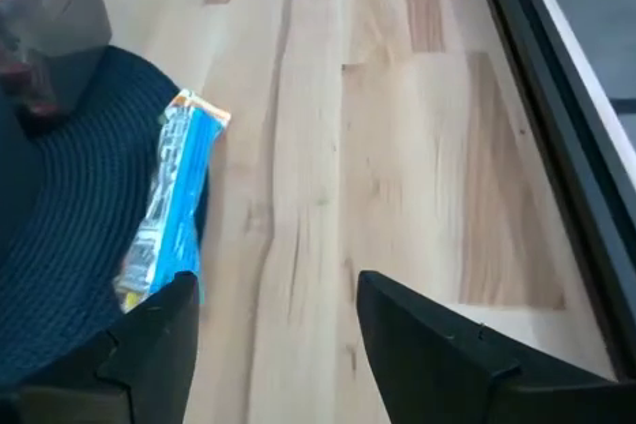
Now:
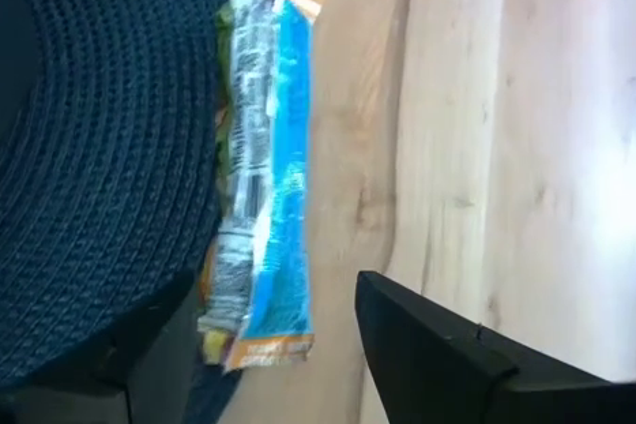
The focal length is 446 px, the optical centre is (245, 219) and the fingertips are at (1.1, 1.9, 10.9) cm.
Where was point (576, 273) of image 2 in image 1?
[407, 232]
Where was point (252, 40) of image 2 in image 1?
[172, 129]
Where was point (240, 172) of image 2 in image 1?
[154, 198]
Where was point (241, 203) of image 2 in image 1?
[150, 213]
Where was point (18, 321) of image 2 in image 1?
[21, 323]
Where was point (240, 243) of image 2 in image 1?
[148, 234]
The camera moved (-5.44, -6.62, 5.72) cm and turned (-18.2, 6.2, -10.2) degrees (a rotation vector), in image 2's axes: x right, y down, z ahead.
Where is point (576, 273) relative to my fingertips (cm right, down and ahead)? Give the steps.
Same point in image 1: (407, 232)
Lens distortion: small
With the camera's turn undone = (407, 232) rotated by (18.2, -6.2, 10.2) degrees = (366, 114)
Disparity in x = 366 - 576 = -210 px
Pixels from centre = 366 - 245 = 121 px
Depth = (focal length · move right - pixels from centre · move ahead) / disparity = (446 · (-5.44) - 121 · 5.72) / (-210) = (-2426.24 - 692.12) / (-210) = -3118.36 / (-210) = 14.8 cm
Right of the camera = (x - centre x) · depth / focal length = (576 - 245) · 14.8 / 446 = 11.0 cm
Down from the camera = (y - centre y) · depth / focal length = (273 - 219) · 14.8 / 446 = 1.8 cm
Offset = (right, down, depth) - fingertips = (11.0, 1.8, 14.8) - (1.1, 1.9, 10.9) = (9.9, -0.1, 3.9) cm
Between the fingers? no
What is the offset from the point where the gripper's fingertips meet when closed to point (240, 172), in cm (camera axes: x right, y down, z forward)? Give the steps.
Same point in image 1: (154, 198)
Lens distortion: small
With the camera's turn undone = (154, 198) rotated by (18.2, -6.2, 10.2) degrees = (112, 24)
Disparity in y = 24 - 172 = -148 px
Pixels from centre = 24 - 219 = -195 px
Depth = (focal length · move down - pixels from centre · move ahead) / disparity = (446 · (-6.62) - (-195) · 5.72) / (-148) = (-2952.52 - (-1115.4)) / (-148) = -1837.12 / (-148) = 12.4 cm
Right of the camera = (x - centre x) · depth / focal length = (240 - 245) · 12.4 / 446 = -0.1 cm
Down from the camera = (y - centre y) · depth / focal length = (172 - 219) · 12.4 / 446 = -1.3 cm
Offset = (right, down, depth) - fingertips = (-0.1, -1.3, 12.4) - (1.1, 1.9, 10.9) = (-1.2, -3.2, 1.5) cm
Between the fingers? no
